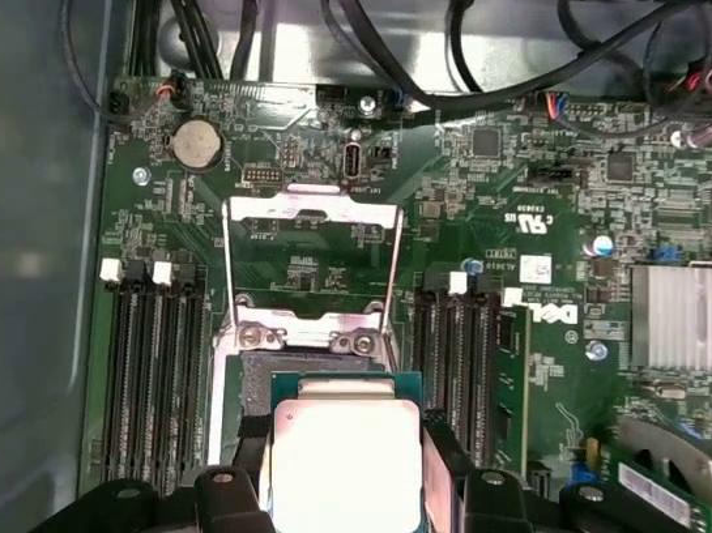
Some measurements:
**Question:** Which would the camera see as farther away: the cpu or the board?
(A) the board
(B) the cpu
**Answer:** (A) the board

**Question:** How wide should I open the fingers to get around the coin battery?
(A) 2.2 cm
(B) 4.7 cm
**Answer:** (A) 2.2 cm

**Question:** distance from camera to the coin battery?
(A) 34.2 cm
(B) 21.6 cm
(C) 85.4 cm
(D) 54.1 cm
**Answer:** (B) 21.6 cm

